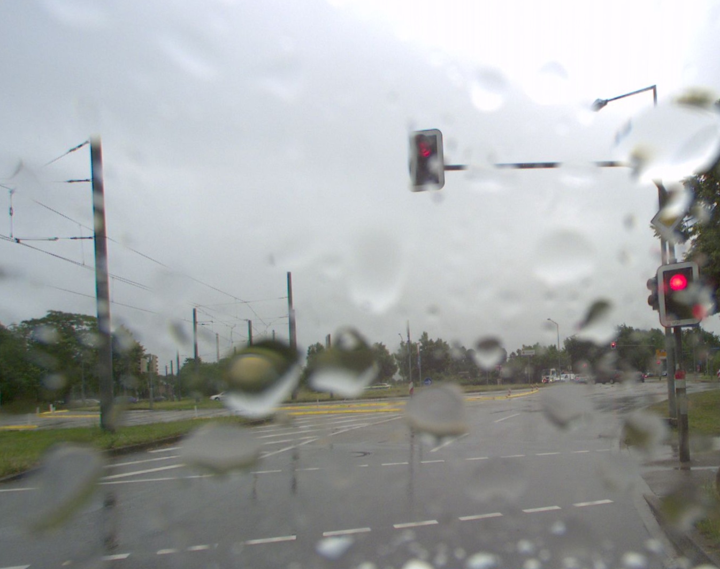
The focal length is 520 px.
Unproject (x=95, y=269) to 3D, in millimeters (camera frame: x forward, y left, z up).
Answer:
(16862, 6989, 193)

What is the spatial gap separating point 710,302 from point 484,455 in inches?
482

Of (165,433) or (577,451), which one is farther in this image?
(165,433)

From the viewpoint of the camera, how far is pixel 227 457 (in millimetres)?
10592

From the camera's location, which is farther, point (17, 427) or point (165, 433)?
point (17, 427)

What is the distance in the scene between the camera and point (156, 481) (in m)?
8.59

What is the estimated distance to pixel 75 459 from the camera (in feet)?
34.8

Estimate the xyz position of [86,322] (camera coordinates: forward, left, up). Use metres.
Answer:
(86.63, 37.76, -6.50)

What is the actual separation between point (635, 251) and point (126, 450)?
10970 mm

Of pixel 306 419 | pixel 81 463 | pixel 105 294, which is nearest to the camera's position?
pixel 81 463

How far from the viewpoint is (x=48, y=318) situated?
83.3m

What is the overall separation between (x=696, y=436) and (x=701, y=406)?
7.89 meters

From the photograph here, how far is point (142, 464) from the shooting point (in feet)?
33.2

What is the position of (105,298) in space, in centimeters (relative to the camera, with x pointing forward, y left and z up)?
(1689, 683, -59)

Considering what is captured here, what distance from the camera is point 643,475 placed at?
252 inches

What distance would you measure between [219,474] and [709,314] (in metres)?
17.3

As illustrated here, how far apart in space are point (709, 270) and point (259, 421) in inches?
591

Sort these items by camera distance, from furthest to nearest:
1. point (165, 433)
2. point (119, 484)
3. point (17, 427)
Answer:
point (17, 427) → point (165, 433) → point (119, 484)

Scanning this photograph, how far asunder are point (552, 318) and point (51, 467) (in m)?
39.4

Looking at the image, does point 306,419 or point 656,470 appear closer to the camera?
point 656,470

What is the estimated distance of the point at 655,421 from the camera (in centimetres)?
1199

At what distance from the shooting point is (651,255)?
26.2ft

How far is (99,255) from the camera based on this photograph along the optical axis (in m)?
16.9
